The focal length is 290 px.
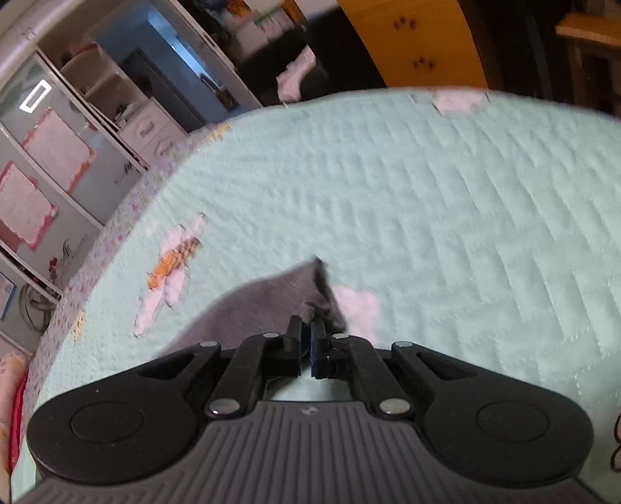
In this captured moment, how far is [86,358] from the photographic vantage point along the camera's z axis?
33.5 centimetres

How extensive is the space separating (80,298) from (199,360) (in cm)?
86.8

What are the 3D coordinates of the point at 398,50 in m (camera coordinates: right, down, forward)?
(0.290, -0.696, 0.764)

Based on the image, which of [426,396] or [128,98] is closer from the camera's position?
[426,396]

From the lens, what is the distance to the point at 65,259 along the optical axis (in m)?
1.650

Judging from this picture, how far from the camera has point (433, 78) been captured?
78.9 cm

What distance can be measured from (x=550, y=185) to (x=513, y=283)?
6.2 centimetres

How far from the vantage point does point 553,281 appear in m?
0.086

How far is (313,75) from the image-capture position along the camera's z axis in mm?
1006

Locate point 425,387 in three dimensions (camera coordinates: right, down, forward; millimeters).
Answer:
(28, 32, 62)

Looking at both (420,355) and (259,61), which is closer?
(420,355)

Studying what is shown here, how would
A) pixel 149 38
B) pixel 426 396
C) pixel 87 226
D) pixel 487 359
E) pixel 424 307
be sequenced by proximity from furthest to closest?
pixel 149 38, pixel 87 226, pixel 424 307, pixel 487 359, pixel 426 396

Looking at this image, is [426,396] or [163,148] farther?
[163,148]

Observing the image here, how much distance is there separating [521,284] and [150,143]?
7.607 ft

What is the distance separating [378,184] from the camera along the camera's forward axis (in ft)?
0.607

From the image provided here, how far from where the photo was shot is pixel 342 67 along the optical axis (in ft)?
2.866

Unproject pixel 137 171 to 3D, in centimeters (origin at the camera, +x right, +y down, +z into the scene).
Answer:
(-134.5, -65.1, 185.9)

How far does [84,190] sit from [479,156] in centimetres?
238.0

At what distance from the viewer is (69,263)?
5.519 ft

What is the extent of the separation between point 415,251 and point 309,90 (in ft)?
3.760

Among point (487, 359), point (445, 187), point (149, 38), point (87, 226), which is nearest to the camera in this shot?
point (487, 359)

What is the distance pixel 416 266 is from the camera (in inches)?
5.31

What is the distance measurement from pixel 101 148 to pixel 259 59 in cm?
138.9
